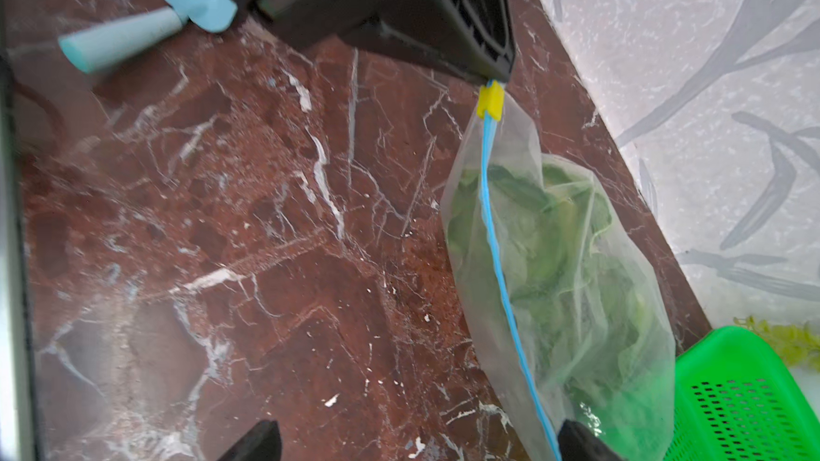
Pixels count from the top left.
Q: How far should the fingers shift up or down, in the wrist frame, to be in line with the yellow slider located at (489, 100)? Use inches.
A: 3.3 in up in the wrist view.
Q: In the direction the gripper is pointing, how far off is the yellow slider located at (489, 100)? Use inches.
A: Around 3.5 in forward.
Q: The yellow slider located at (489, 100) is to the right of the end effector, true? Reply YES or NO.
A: YES
